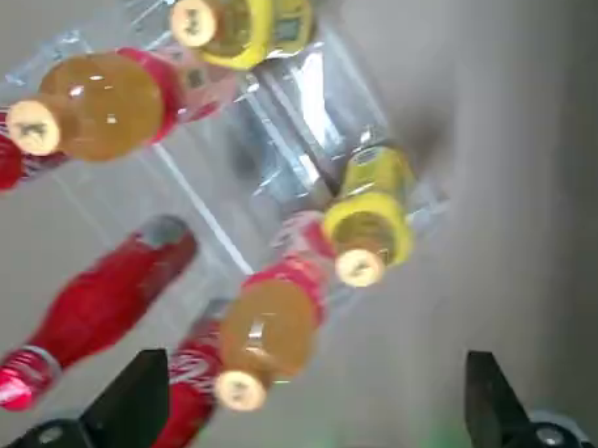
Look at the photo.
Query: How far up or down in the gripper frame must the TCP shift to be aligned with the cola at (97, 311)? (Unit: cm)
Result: down 4.1 cm
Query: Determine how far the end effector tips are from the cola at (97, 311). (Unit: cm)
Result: around 21.6 cm
